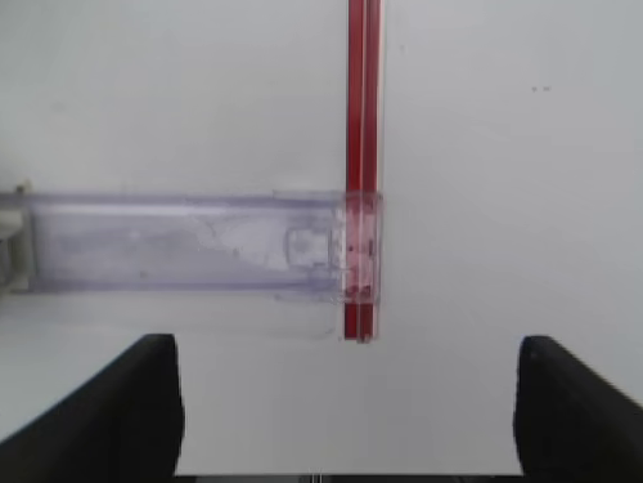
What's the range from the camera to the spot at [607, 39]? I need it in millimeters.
The spot at [607, 39] sits about 196 millimeters away.
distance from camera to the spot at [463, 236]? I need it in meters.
It's roughly 0.217 meters from the lens.
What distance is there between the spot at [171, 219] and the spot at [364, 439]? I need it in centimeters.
That's roughly 11.0 centimeters.
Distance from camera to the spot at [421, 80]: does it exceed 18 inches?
Nope.
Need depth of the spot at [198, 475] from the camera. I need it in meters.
Maybe 0.249 meters.
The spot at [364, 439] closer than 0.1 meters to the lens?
Nope.
